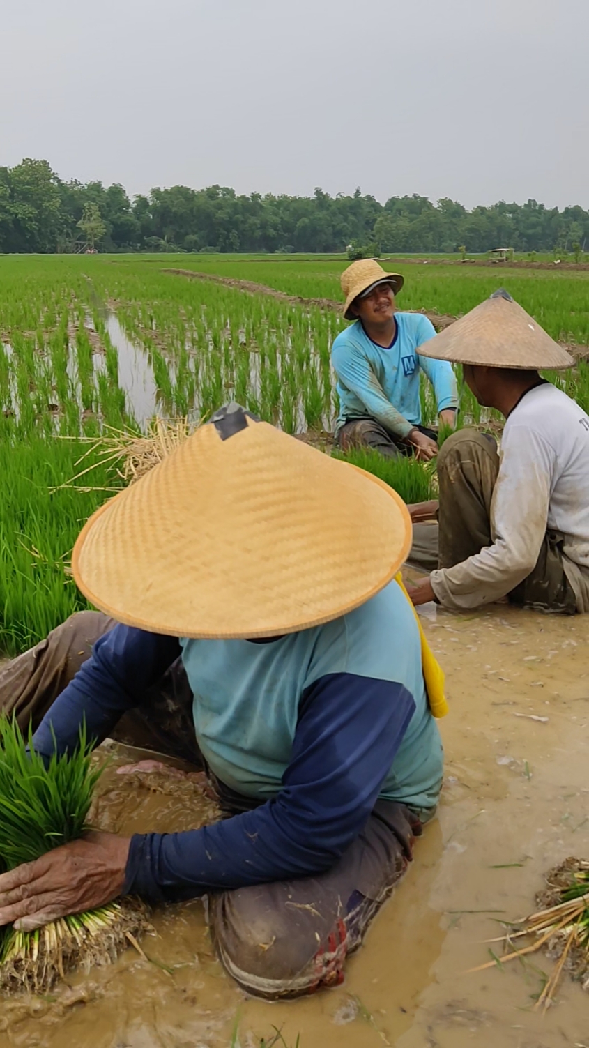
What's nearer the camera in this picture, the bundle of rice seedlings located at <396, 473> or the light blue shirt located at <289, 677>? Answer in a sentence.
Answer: Between the bundle of rice seedlings located at <396, 473> and the light blue shirt located at <289, 677>, the lens is nearest to the light blue shirt.
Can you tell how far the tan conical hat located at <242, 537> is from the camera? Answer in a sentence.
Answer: The distance from the camera to the tan conical hat located at <242, 537> is 1.40 meters.
